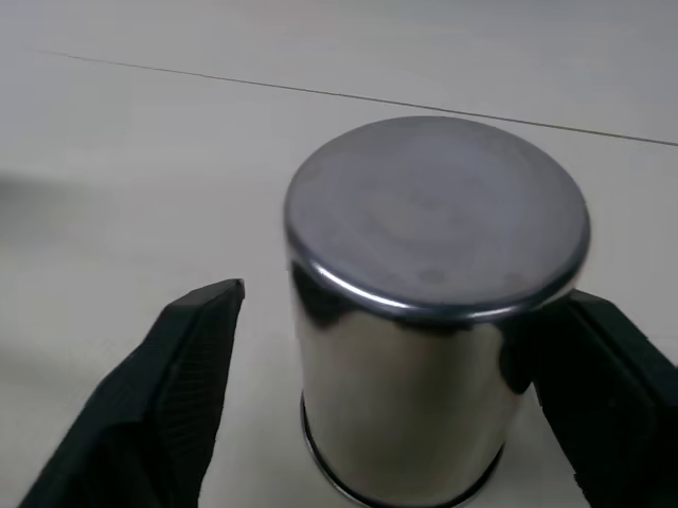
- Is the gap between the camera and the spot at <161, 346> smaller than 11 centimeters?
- yes
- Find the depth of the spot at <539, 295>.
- 6.6 centimeters
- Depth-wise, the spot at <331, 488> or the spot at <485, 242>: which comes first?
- the spot at <485, 242>
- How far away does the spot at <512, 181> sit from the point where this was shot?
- 8.2 centimeters
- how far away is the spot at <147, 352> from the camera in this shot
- 6.5 centimeters
